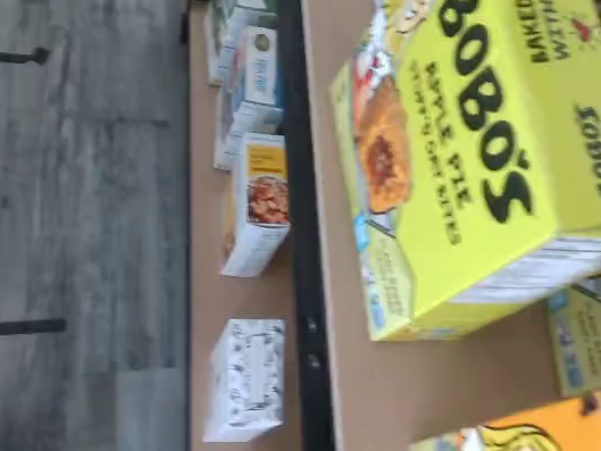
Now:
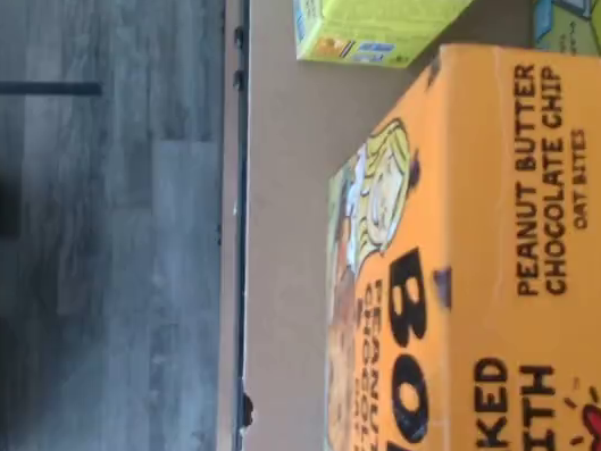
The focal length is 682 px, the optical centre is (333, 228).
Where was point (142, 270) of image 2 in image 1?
out of view
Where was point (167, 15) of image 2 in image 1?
[132, 250]
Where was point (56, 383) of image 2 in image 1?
out of view
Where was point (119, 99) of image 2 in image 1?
[84, 333]
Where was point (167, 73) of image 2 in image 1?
[132, 304]
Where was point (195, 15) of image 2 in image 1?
[159, 248]
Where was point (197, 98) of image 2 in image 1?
[161, 326]
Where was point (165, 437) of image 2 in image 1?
out of view
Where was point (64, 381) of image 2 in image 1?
out of view
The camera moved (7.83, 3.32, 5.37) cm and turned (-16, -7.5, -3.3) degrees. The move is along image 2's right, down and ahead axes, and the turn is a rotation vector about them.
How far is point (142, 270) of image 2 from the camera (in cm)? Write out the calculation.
Match in image 1: out of view, so can't triangulate
Depth ≈ 95.9 cm
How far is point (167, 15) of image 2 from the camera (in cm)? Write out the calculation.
Match in image 1: (132, 250)
Lens distortion: small
With the camera's turn undone = (132, 250) rotated by (16, 7.5, 3.3) degrees = (226, 49)
Parallax in x = 226 − 167 = 59 px
Pixels from centre = 226 − 333 = -107 px
Depth = (focal length × move right − pixels from centre × move ahead) / parallax = (682 × 7.83 − (-107) × 5.37) / 59 = (5340.06 − (-574.59)) / 59 = 5914.65 / 59 = 100.2 cm
